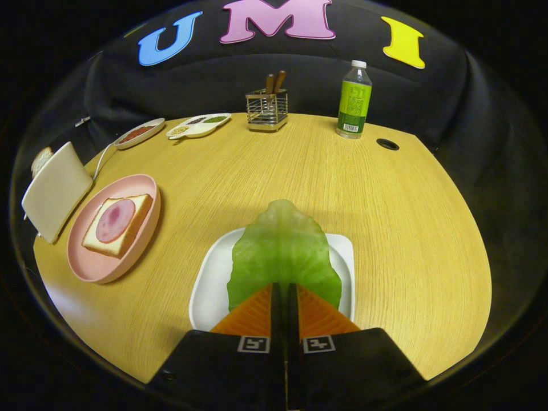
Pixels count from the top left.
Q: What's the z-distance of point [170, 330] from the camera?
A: That's 4.5 in.
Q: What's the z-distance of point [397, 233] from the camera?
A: That's 7.1 in.
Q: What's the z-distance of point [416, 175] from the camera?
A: That's 10.3 in.
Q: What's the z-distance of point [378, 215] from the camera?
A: That's 8.0 in.
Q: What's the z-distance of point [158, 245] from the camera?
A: That's 7.5 in.
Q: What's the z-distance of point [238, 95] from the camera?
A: That's 21.2 in.
